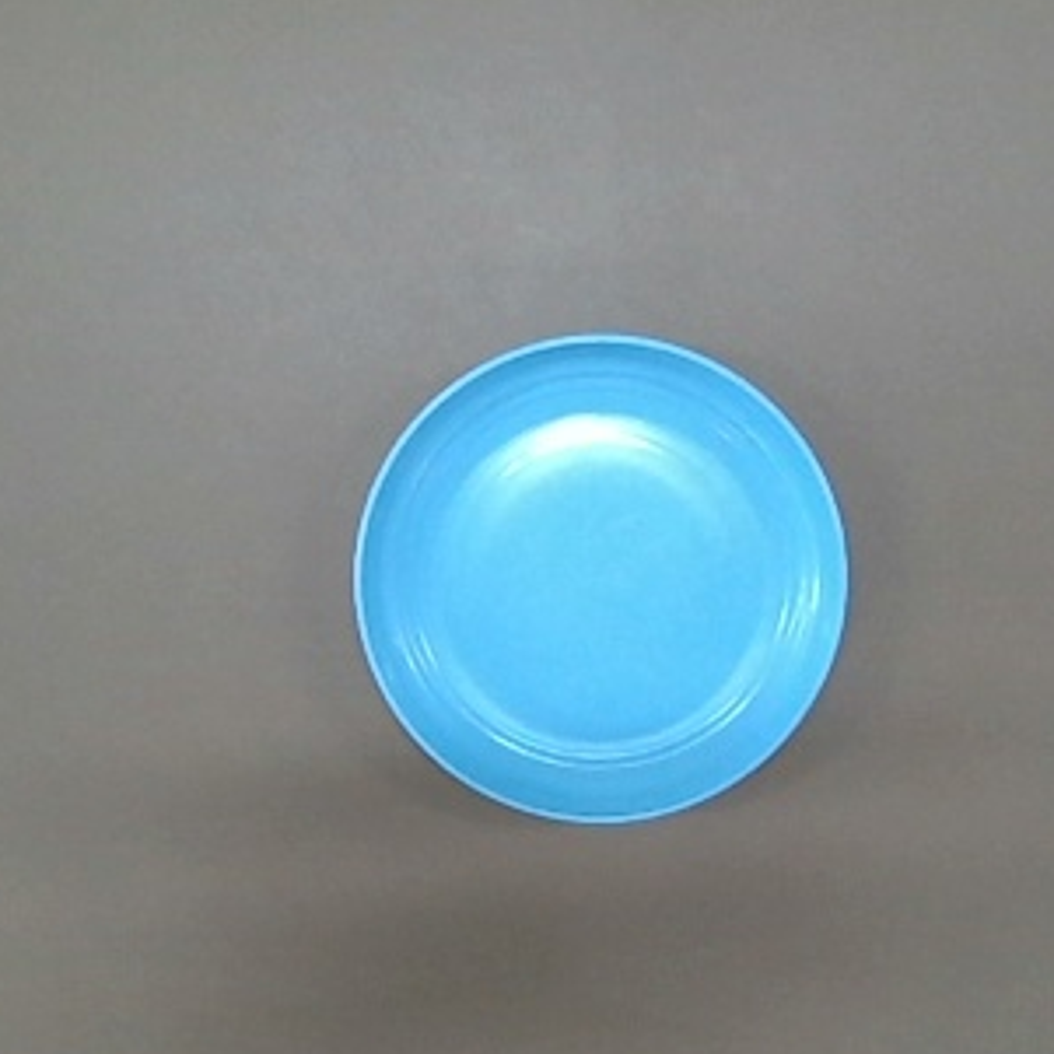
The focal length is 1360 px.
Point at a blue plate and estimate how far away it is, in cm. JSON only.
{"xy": [600, 544], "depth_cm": 56.4}
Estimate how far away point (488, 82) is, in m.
0.549
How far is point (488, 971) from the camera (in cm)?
59.1
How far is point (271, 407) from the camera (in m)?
0.564
